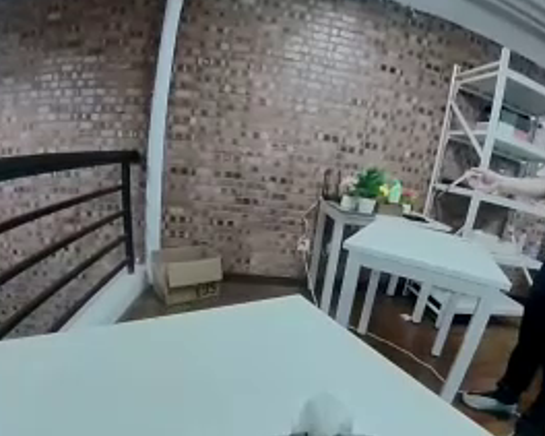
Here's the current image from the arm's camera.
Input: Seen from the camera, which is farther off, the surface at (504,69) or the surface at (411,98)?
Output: The surface at (411,98), I'd say.
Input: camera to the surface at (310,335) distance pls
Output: I'd estimate 0.46 m.
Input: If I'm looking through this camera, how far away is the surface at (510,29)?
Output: It's 2.21 m away.
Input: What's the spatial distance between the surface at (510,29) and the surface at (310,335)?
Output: They're about 3.32 m apart.
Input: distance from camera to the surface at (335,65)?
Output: The depth is 2.24 m.
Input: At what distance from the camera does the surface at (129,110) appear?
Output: Approximately 2.21 m.
